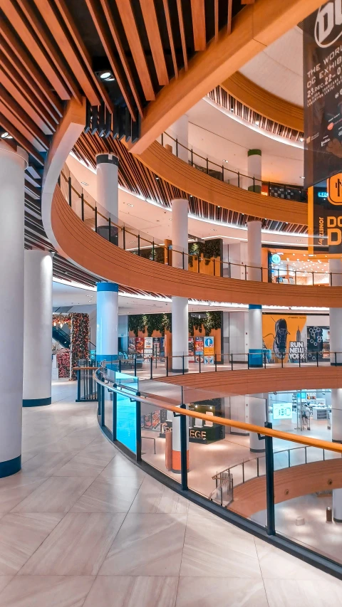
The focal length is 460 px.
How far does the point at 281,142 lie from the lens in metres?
20.8

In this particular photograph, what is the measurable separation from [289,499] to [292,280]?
16.1m

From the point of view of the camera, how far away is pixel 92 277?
13.7 metres

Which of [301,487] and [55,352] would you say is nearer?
[301,487]

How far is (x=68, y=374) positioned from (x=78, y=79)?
17.4 metres

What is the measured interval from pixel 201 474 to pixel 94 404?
691 centimetres

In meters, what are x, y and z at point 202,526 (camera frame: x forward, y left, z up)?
(3.25, -0.22, -1.57)

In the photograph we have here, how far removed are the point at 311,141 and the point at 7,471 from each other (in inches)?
249

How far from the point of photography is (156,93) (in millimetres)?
4395

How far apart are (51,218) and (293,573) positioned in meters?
6.02

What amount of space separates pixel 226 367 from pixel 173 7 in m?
15.9

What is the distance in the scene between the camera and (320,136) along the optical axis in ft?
23.2

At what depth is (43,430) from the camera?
7.59m

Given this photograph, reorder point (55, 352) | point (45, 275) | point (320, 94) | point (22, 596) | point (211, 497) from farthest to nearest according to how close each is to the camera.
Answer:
point (55, 352) → point (45, 275) → point (320, 94) → point (211, 497) → point (22, 596)

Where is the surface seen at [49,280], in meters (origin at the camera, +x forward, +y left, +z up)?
(11.04, 2.88, 0.54)

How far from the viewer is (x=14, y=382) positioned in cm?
504

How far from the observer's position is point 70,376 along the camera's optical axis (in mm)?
18703

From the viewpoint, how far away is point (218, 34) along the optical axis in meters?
3.47

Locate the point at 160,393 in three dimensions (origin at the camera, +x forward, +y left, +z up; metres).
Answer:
(4.57, 0.10, -0.89)

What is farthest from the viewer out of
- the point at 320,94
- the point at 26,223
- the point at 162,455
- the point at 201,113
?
the point at 201,113

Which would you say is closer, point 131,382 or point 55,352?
point 131,382

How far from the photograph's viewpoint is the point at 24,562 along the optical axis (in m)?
2.84

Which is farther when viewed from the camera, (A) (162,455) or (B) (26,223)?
(B) (26,223)
